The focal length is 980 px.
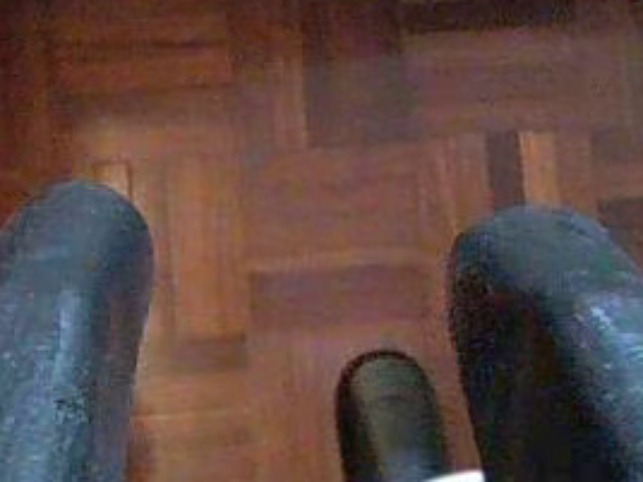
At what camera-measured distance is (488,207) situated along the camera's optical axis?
709 millimetres

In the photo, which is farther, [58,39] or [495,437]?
[58,39]

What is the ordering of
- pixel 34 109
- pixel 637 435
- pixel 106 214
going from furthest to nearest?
pixel 34 109, pixel 106 214, pixel 637 435

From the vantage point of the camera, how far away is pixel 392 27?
0.71m

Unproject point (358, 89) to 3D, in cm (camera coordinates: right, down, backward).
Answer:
(2.5, -11.0, -70.2)

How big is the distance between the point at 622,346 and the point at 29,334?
0.04 meters

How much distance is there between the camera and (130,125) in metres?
0.69

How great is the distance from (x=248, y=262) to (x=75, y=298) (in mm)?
623

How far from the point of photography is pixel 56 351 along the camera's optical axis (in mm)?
67

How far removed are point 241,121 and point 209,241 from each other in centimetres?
9.0

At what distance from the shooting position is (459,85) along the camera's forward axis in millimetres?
708

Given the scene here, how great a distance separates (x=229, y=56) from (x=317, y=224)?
138 millimetres

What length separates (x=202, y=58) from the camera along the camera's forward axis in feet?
2.28

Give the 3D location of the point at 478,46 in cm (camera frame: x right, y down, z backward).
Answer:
(11.2, -14.2, -71.0)

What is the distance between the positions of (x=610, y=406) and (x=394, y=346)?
63.5 cm

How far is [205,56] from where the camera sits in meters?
0.70

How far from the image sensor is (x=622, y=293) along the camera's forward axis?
0.08 m

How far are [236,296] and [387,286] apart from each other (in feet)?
0.36

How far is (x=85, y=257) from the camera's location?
81 mm

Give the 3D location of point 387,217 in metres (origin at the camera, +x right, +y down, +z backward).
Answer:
(0.045, -0.018, -0.703)

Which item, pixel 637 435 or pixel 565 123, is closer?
pixel 637 435

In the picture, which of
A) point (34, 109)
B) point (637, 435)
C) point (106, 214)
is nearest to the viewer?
point (637, 435)

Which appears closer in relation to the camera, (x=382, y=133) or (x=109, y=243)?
(x=109, y=243)
